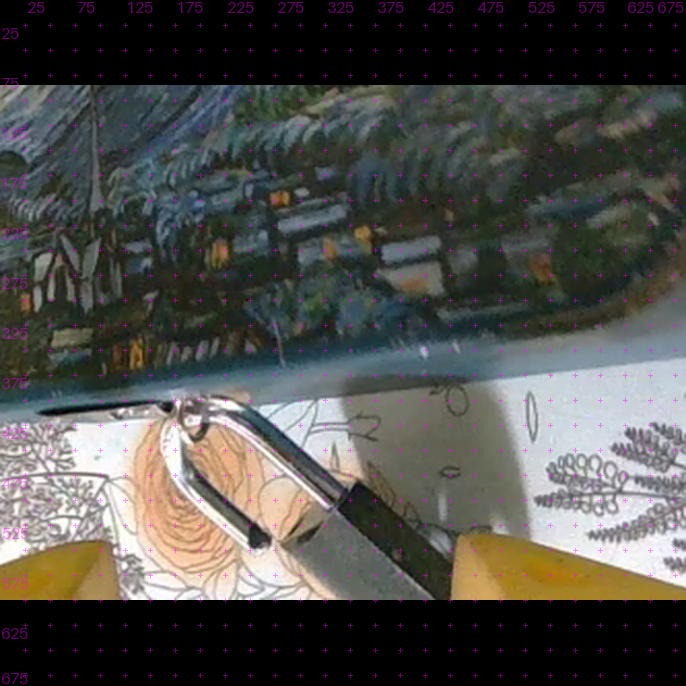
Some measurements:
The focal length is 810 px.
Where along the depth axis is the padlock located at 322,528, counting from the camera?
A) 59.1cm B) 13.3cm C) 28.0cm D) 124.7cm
B
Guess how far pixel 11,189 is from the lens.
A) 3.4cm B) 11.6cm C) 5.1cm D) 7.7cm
B
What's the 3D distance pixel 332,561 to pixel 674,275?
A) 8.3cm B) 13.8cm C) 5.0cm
A
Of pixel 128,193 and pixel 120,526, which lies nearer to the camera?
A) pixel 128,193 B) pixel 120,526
A
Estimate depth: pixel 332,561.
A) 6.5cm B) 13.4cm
B
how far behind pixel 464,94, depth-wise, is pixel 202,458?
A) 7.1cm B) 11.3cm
B
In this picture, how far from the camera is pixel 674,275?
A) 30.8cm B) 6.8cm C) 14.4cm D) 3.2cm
B
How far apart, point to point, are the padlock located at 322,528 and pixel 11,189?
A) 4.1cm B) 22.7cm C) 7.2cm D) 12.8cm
C
